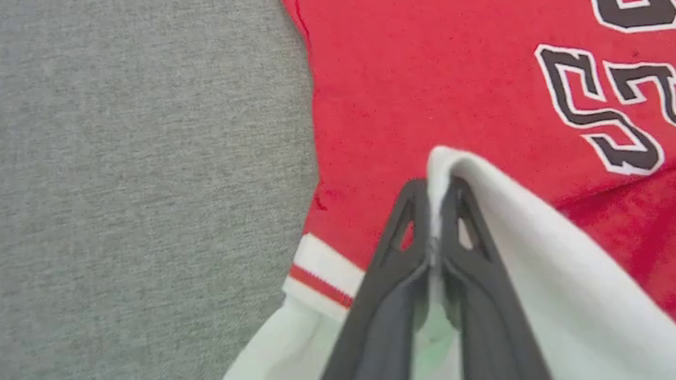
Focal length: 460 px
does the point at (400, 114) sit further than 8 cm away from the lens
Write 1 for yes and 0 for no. 1
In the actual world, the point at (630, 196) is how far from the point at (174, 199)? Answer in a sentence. In the real scene, the point at (630, 196) and the point at (174, 199) are separated by 15.2 cm, point to point.
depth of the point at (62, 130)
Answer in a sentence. The camera's distance to the point at (62, 130) comes out to 17.0 cm.
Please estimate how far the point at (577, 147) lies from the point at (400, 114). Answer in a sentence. From the point at (577, 147) to the point at (400, 114) it is 6.4 cm.
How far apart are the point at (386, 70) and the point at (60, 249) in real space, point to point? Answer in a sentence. The distance of the point at (386, 70) from the point at (60, 249) is about 12.1 cm.
